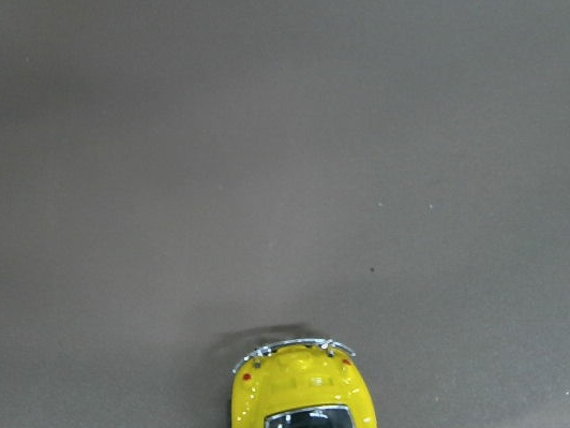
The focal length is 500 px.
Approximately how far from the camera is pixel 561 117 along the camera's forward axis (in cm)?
20.0

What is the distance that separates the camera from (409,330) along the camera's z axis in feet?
0.594

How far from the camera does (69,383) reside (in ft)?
0.561

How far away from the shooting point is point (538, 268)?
188mm

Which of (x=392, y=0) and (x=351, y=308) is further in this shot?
(x=392, y=0)

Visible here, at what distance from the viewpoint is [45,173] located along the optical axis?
184mm

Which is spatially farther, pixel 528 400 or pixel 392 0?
pixel 392 0

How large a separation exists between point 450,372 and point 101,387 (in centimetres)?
12.4

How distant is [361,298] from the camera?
182mm

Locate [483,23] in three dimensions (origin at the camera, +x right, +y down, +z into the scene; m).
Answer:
(0.081, -0.078, 0.206)

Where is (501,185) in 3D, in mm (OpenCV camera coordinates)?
(84, -11, 193)

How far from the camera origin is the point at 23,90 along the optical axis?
18.9cm

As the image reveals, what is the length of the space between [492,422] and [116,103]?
18.2 cm

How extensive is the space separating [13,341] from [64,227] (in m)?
0.043

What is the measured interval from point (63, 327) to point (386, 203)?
0.412 ft

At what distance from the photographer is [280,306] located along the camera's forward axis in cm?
18.0

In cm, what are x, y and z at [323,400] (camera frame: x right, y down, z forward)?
(1.1, 5.2, 13.8)

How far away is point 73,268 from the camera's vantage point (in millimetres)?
178

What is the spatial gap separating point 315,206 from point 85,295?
3.53 inches

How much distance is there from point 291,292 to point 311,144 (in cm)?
5.7

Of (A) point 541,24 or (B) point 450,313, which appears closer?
(B) point 450,313
